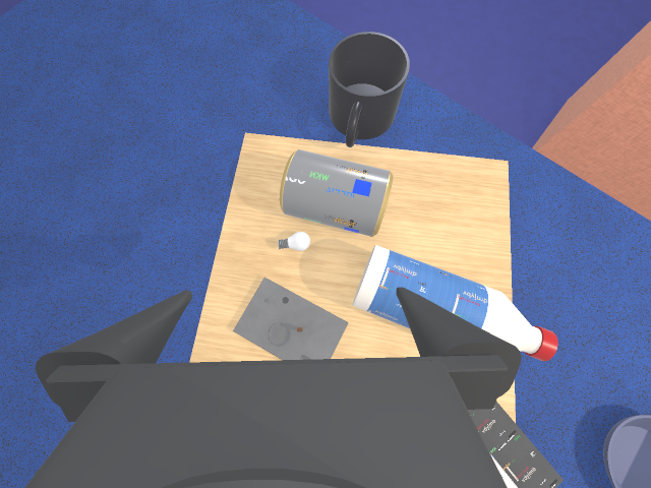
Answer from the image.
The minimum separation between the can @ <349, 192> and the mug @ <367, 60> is 1.0 in.
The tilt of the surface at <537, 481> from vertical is 90°.
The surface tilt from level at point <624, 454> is 0°.
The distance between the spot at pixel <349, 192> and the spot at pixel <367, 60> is 7.9 in.
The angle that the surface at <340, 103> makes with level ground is 90°.
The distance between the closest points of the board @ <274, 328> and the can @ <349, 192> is 2.9 in.
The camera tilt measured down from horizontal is 75°.
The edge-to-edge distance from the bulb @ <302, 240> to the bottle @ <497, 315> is 2.7 in.
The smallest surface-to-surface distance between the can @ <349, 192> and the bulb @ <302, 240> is 0.6 in.
